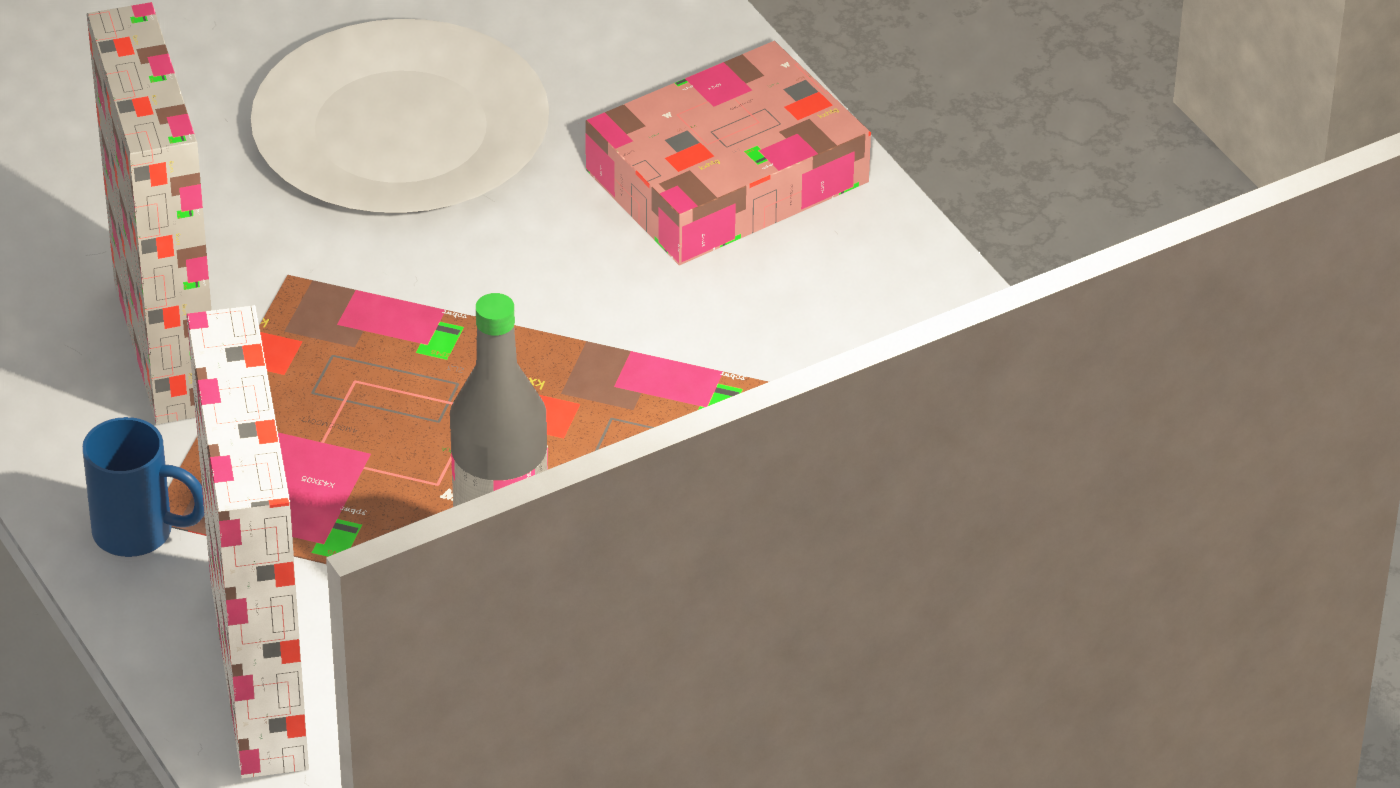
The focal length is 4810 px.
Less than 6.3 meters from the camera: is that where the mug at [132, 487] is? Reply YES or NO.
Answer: YES.
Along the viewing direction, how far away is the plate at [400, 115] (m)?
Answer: I'd estimate 4.31 meters.
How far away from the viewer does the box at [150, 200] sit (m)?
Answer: The camera is 3.85 meters from the box at [150, 200].
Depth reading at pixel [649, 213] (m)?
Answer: Somewhere near 4.18 meters.
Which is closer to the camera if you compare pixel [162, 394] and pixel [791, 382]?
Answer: Pixel [791, 382] is the nearer one.
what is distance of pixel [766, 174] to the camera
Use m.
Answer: It's roughly 4.17 meters from the lens.
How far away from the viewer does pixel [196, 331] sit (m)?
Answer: 3.67 meters, roughly.
